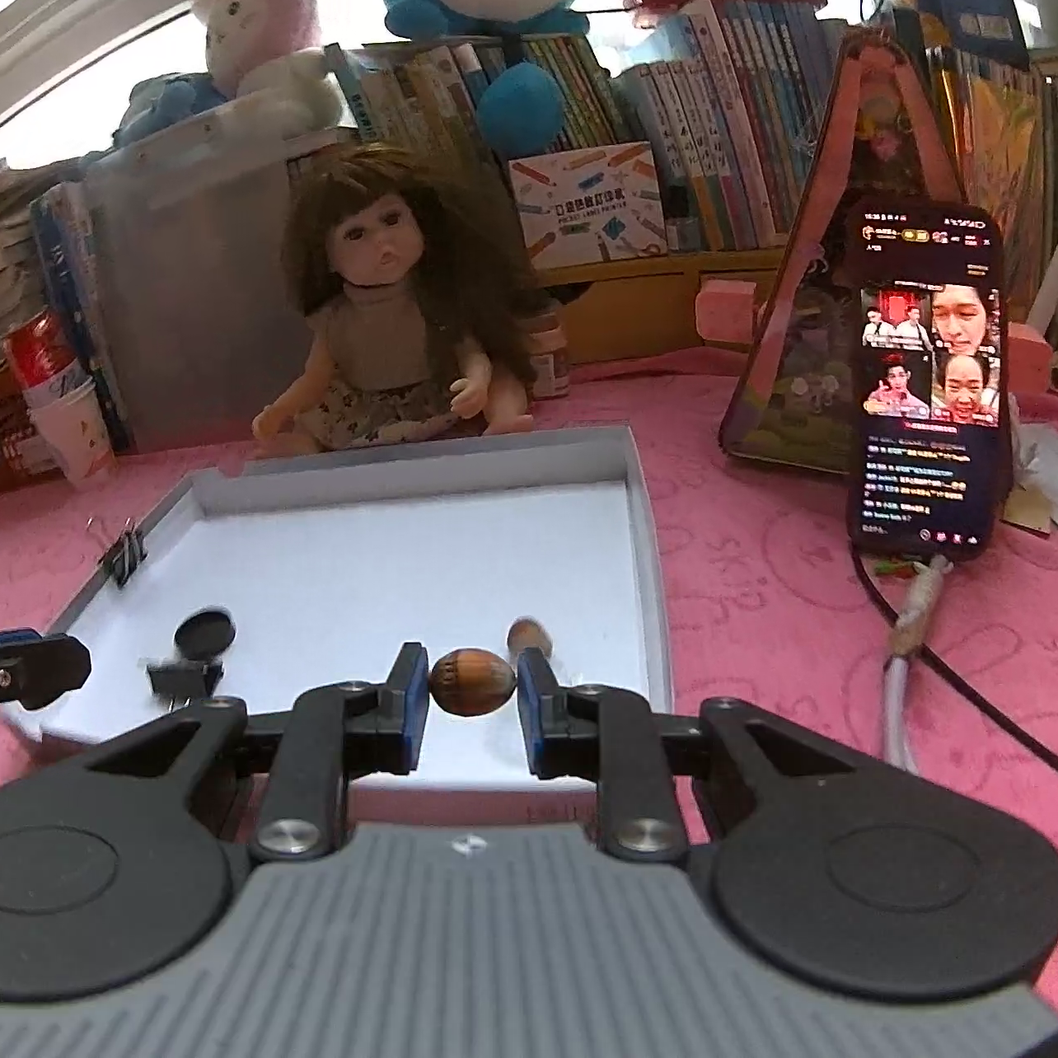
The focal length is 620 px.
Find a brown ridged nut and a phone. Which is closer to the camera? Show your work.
Brown ridged nut: pixel (470, 680), depth ≈ 13.5 cm
Phone: pixel (933, 446), depth ≈ 22.5 cm
Depths: 13.5 < 22.5
Closer: brown ridged nut
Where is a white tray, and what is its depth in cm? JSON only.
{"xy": [343, 557], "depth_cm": 34.0}
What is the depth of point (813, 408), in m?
0.303
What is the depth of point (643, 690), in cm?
22.6
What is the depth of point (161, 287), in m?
0.510
